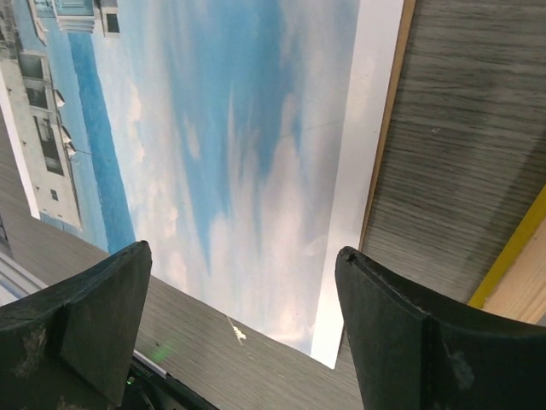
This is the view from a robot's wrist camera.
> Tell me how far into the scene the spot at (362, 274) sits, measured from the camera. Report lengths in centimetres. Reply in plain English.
The spot at (362, 274) appears at a camera distance of 11.7cm.
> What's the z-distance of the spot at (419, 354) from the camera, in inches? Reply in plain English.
The camera is separated from the spot at (419, 354) by 3.1in.
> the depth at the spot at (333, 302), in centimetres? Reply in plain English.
The distance between the lens and the spot at (333, 302) is 19.1cm.
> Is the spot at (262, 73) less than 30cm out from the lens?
yes
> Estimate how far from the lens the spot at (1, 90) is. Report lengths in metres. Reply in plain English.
The distance between the lens and the spot at (1, 90) is 0.283m.
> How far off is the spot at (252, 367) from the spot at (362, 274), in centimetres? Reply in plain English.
The straight-line distance between the spot at (362, 274) and the spot at (252, 367) is 16.7cm.
